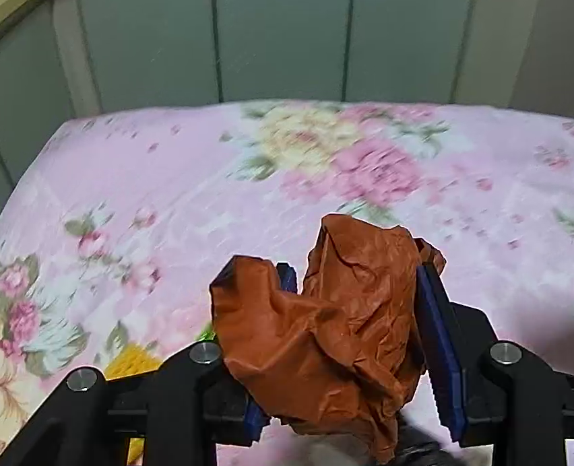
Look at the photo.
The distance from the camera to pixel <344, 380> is 0.085 m.
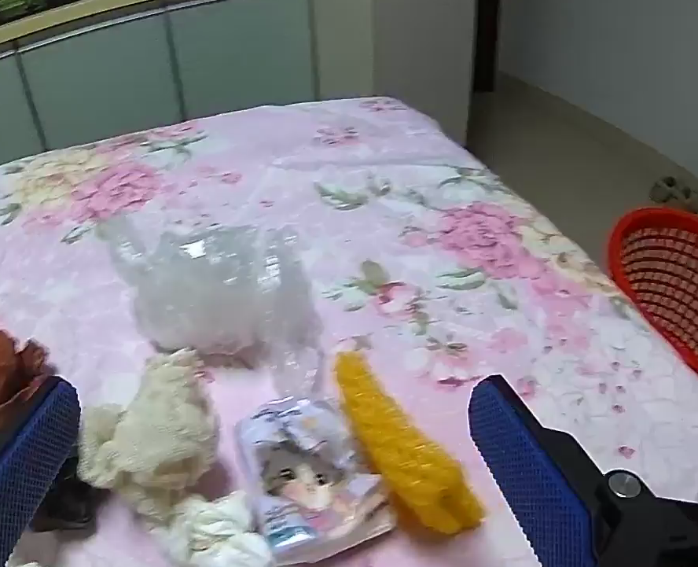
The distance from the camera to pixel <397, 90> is 1.088 m.
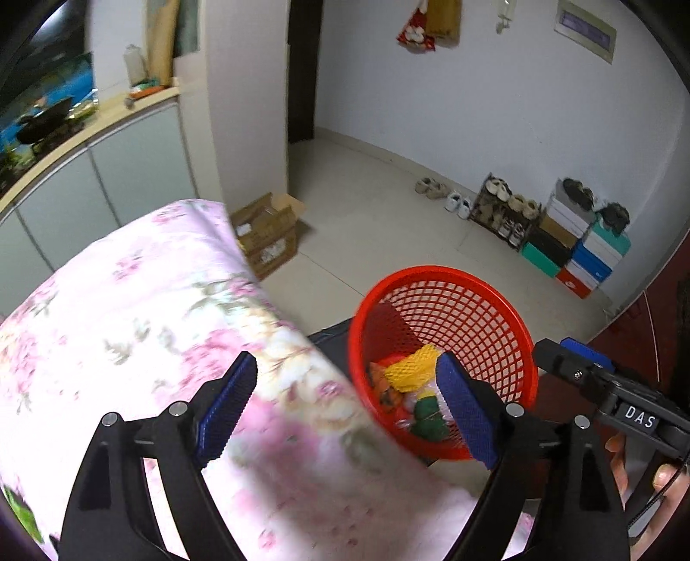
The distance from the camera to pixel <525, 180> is 1.305 m.
